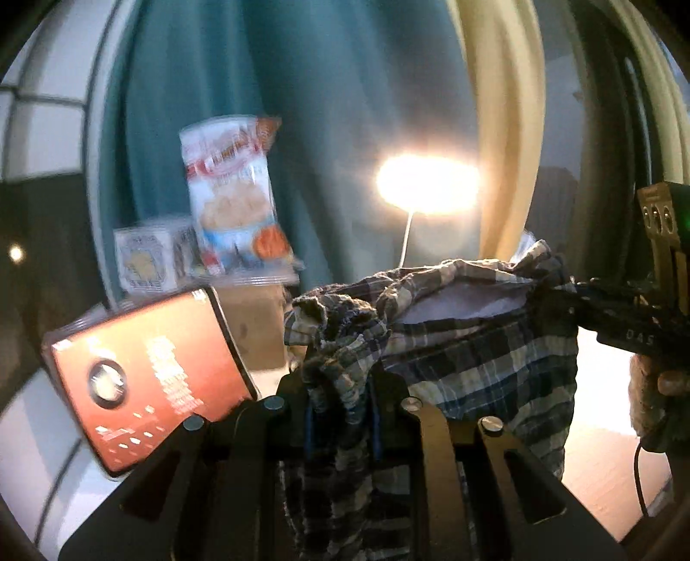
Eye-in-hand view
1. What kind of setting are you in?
I am indoors, in a space with curtains hanging in the background.
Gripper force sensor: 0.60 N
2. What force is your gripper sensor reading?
My gripper force sensor reads 0.60 N.
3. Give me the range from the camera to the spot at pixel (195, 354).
27.8 cm.
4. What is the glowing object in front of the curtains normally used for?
It is a lamp, normally used to light up a space.
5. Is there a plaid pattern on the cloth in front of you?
Yes, the cloth has a plaid pattern.
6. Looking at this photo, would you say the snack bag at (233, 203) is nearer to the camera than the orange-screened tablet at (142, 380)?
No.
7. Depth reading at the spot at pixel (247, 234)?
40.1 cm.
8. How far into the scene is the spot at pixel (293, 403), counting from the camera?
8.1 cm.
